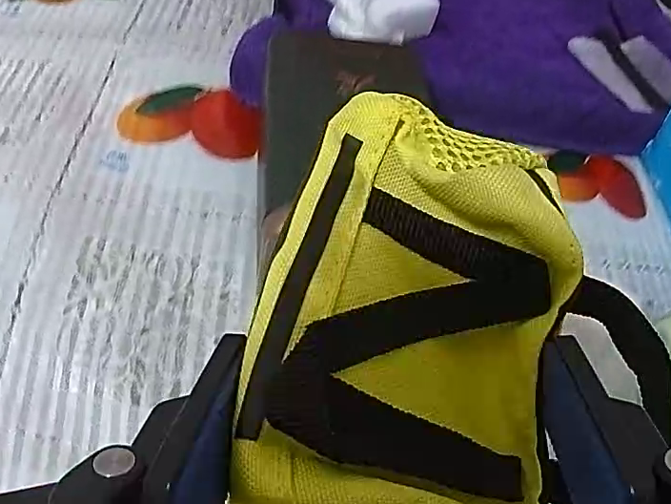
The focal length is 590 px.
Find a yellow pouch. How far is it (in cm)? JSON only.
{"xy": [426, 268], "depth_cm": 10.0}
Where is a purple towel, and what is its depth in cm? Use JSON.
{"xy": [532, 6], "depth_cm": 48.4}
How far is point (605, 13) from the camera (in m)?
0.50
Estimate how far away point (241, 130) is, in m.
0.31
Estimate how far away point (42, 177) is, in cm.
26.1
